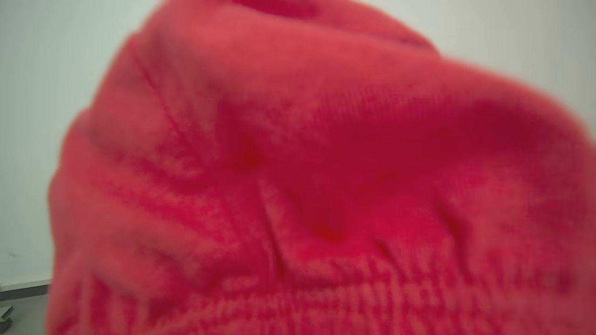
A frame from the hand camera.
Q1. ok so the point at (113, 44) and the point at (514, 31), which one is further away from the camera in this shot
(A) the point at (113, 44) (B) the point at (514, 31)
A1. B

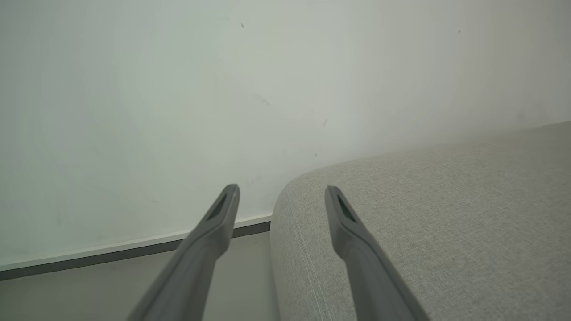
Q2. ok so the point at (299, 294) and the point at (362, 237), which one is further away from the camera in this shot
(A) the point at (362, 237) (B) the point at (299, 294)
A2. B

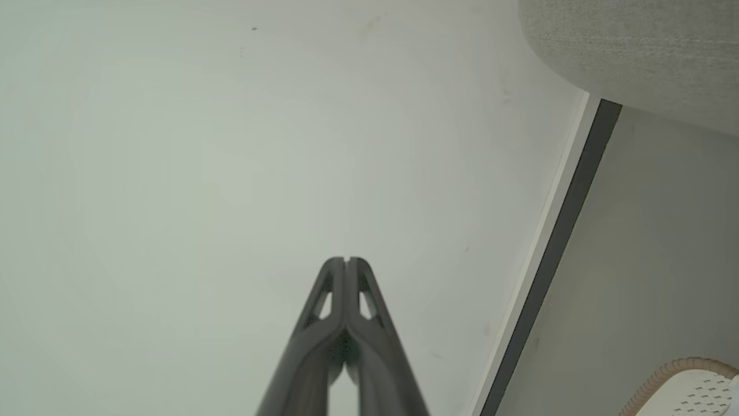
Q3. ok so the point at (300, 15) and the point at (364, 241), which one is further away from the camera in this shot
(A) the point at (364, 241) (B) the point at (300, 15)
A3. A

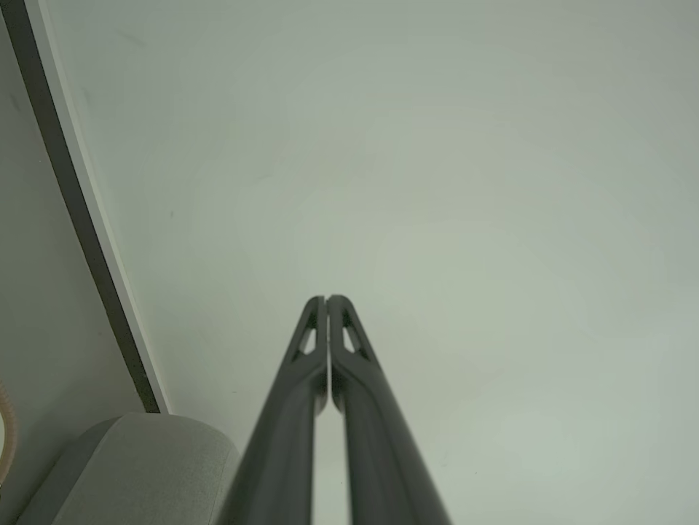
Q4. ok so the point at (270, 25) and the point at (550, 226), which one is further away from the camera in this shot
(A) the point at (270, 25) (B) the point at (550, 226)
A4. B

